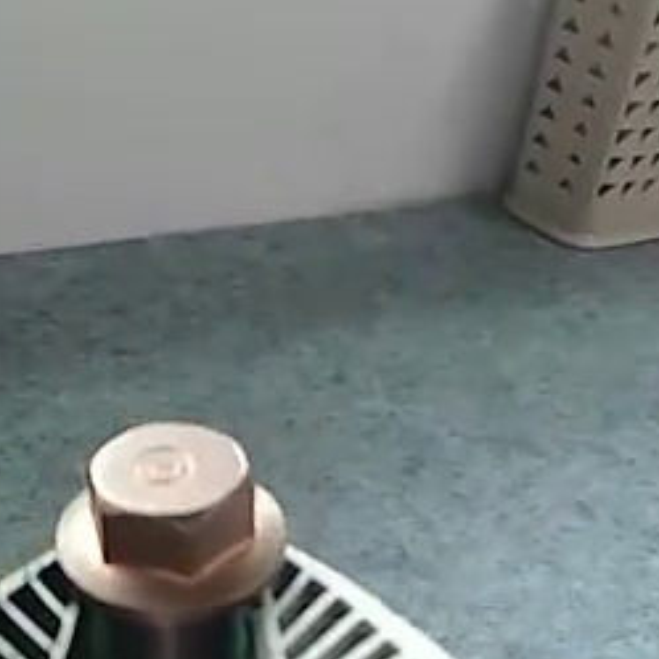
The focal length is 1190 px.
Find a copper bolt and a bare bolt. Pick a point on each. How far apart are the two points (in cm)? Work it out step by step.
Copper bolt: pixel (173, 538), depth ≈ 10.2 cm
Bare bolt: pixel (173, 480), depth ≈ 10.5 cm
Gap across the image ≈ 0.5 cm
Depth gap = 10.5 − 10.2 = 0.3 cm
Total distance = √(gap across the image² + depth gap²) = √(0.5² + 0.3²) = 0.6 cm
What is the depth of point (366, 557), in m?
0.40
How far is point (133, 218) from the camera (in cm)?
57.8
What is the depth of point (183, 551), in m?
0.10
